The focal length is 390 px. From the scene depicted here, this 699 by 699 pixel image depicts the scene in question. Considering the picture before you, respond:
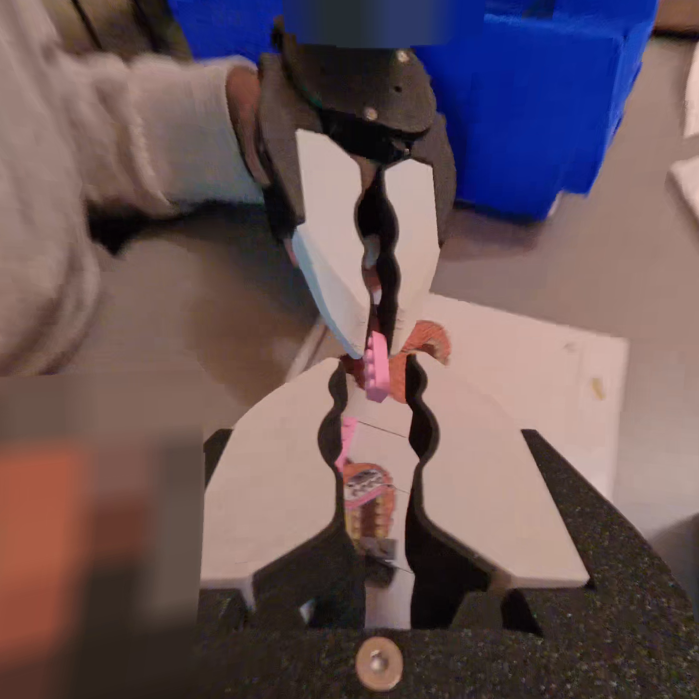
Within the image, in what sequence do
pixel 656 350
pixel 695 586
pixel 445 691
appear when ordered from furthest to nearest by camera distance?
pixel 656 350
pixel 695 586
pixel 445 691

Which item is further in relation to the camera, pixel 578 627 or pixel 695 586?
pixel 695 586

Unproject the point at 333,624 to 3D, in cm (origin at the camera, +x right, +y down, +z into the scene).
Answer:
(-0.6, 11.2, 14.8)

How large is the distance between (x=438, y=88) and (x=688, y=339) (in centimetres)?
20.4

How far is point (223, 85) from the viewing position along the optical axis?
0.794ft

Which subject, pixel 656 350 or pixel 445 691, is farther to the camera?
pixel 656 350

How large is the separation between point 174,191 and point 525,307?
24.2 cm

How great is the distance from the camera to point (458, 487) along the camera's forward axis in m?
0.074

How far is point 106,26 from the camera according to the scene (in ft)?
7.808

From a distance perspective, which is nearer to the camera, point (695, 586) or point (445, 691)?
point (445, 691)

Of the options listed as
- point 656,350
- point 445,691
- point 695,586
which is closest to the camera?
point 445,691

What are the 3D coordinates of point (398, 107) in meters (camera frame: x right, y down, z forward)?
(0.023, -0.106, 0.189)

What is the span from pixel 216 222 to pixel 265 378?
0.145 meters

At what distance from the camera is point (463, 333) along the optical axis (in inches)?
9.16

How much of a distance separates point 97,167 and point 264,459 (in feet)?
0.905

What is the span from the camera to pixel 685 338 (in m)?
0.215

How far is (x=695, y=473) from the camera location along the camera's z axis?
0.173 metres

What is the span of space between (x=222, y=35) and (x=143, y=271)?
16.1cm

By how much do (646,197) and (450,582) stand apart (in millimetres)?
333

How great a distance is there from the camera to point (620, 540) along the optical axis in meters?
0.061

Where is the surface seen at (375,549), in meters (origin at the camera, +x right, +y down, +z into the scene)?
(0.012, 0.086, 0.158)

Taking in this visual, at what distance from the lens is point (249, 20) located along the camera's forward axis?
0.887 feet

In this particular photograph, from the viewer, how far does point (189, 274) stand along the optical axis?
28.3 cm
